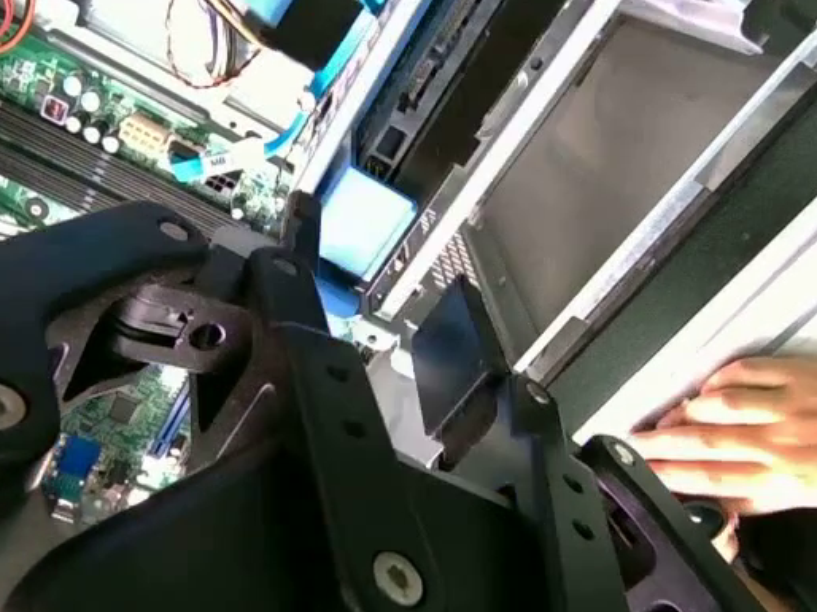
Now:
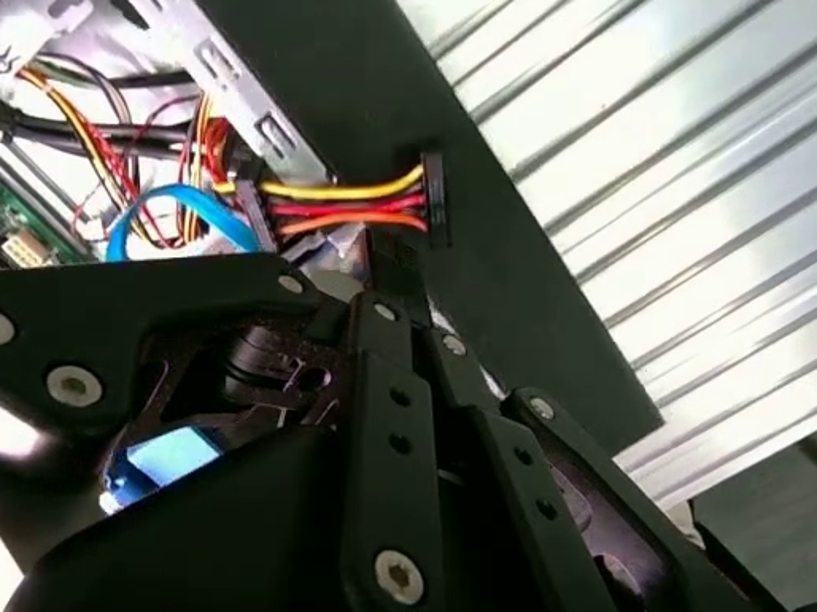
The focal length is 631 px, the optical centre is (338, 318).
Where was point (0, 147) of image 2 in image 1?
[81, 31]
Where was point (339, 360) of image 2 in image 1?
on the gripper
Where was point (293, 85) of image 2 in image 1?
out of view
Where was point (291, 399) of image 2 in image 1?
moved
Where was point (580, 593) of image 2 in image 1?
on the gripper
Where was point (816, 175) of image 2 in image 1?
out of view
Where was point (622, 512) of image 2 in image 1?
on the gripper
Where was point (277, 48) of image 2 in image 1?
out of view
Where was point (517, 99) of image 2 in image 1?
out of view
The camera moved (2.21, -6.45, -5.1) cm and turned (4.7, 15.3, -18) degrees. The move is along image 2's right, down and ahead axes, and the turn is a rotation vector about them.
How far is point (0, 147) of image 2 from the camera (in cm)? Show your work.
Same point in image 1: (81, 31)
Lens distortion: small
Corrected for the turn = (81, 31) rotated by (-4.7, -15.3, 18) degrees = (-14, -41)
Parallax in y = -41 - 147 = -188 px
Pixels from centre = -41 - 318 = -359 px
Depth = (focal length * move down - pixels from centre * move ahead) / parallax = (631 * (-6.45) - (-359) * (-5.1)) / (-188) = (-4069.95 - 1830.9) / (-188) = -5900.85 / (-188) = 31.4 cm
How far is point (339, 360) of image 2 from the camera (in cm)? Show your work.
Same point in image 1: it moves with the camera, so can't triangulate
Estimated depth: about 10.8 cm
